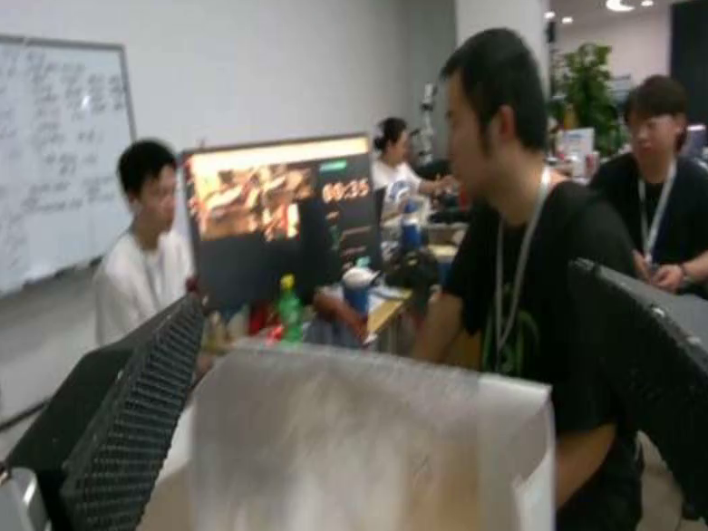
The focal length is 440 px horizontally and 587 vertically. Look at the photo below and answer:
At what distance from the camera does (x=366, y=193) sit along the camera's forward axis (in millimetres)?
1459

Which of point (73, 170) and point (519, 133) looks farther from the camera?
point (73, 170)

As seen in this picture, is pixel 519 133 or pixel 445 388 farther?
pixel 519 133

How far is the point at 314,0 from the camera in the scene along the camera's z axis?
398.8 centimetres

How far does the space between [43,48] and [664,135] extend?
8.807 ft

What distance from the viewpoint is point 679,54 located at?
182.54 inches

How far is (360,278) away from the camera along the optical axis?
1.370 meters

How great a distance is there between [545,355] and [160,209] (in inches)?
52.12

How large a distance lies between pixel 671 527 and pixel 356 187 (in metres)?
1.618

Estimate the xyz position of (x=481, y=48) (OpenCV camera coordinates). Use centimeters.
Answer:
(25.6, -32.6, 87.6)

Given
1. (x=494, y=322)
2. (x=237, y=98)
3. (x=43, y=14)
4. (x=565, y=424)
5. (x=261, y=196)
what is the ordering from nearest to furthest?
(x=565, y=424) < (x=494, y=322) < (x=261, y=196) < (x=43, y=14) < (x=237, y=98)

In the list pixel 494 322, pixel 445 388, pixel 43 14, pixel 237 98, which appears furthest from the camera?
pixel 237 98

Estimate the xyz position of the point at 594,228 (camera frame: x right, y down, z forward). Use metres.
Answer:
(0.464, -0.054, 0.854)

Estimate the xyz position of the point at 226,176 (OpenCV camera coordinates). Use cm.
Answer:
(-36.9, -19.4, 126.1)

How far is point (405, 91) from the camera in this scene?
5694mm

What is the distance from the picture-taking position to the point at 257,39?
3.420 m

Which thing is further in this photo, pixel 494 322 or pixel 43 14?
pixel 43 14

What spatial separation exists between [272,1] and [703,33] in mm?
4376

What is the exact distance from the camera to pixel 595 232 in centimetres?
85.1

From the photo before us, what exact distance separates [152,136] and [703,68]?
17.355ft

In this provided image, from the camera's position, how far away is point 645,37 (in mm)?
4764

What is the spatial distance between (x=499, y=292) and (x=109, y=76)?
2.289 metres

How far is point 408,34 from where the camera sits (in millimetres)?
5600
